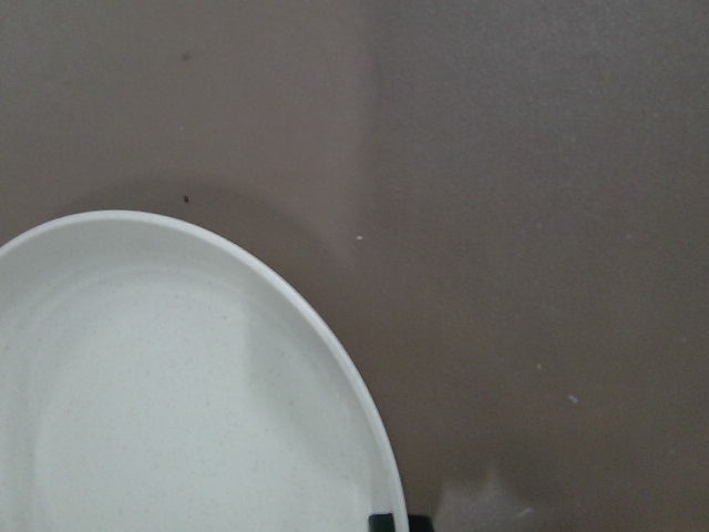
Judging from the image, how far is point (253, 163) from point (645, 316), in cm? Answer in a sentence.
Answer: From point (253, 163) to point (645, 316) it is 13.8 cm.
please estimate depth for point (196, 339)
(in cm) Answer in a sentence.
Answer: Point (196, 339) is at a depth of 19.1 cm.
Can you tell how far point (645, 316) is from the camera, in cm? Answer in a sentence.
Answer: Point (645, 316) appears at a camera distance of 15.0 cm.
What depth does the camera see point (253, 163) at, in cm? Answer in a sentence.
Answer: Looking through the camera, point (253, 163) is about 18.6 cm away.
